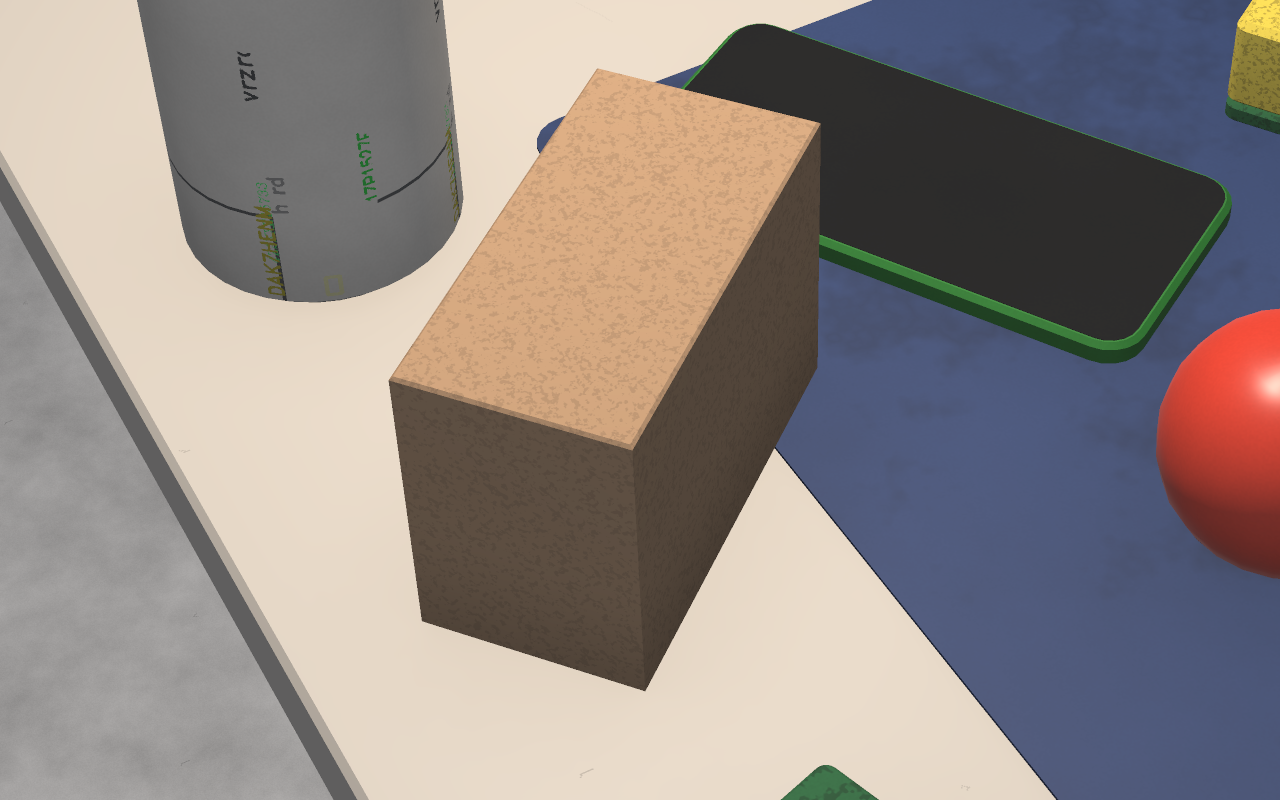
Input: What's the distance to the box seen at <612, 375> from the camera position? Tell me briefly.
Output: The box seen at <612, 375> sits about 0.646 metres away.
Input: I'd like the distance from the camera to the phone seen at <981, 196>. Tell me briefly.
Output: It's about 0.798 metres away.
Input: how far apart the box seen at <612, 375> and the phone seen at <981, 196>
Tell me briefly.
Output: I get 0.189 metres.
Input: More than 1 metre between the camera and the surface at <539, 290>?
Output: no
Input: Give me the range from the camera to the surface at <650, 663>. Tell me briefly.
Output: Approximately 0.689 metres.
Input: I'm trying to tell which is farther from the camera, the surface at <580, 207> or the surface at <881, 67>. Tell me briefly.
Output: The surface at <881, 67> is the farther one.
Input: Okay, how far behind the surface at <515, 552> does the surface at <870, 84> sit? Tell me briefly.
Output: The surface at <870, 84> is farther by 0.159 metres.
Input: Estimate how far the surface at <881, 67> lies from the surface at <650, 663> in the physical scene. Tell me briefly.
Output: About 0.227 metres, straight-line.
